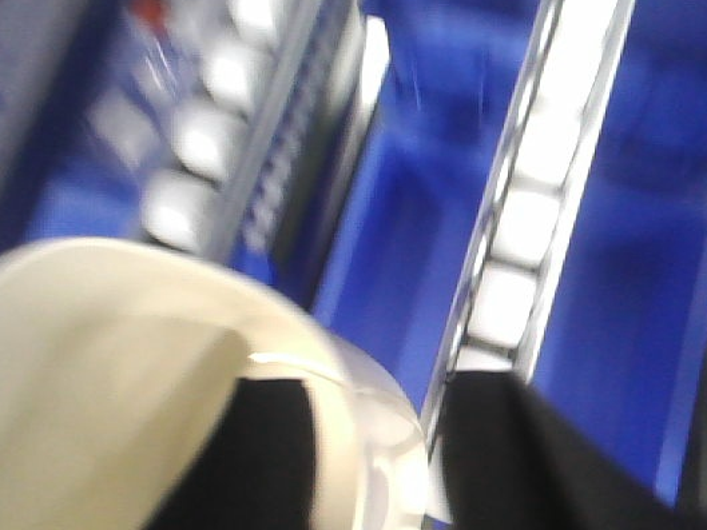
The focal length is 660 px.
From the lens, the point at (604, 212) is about 28.2 inches away.
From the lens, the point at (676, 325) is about 25.6 inches away.
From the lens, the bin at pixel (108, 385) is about 8.9 inches away.
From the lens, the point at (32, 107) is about 11.5 inches away.
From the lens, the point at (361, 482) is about 6.3 inches away.
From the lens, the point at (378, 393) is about 7.4 inches away.
